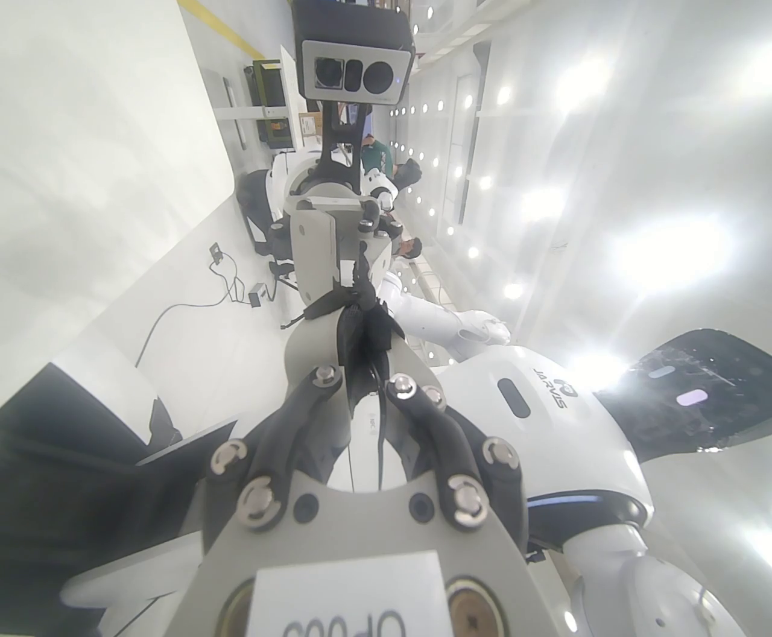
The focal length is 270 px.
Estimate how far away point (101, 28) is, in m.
0.296
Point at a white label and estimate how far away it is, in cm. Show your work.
Location: (353, 593)
Endpoints: (252, 593), (445, 593)
Span in pixels = 445 - 252 = 193 px
Real span ≈ 3.3 cm
Depth = focal length * real span / span in pixels = 270 * 3.3 / 193 = 4.6 cm
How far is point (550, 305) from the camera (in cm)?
441.8
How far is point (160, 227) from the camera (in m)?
0.359
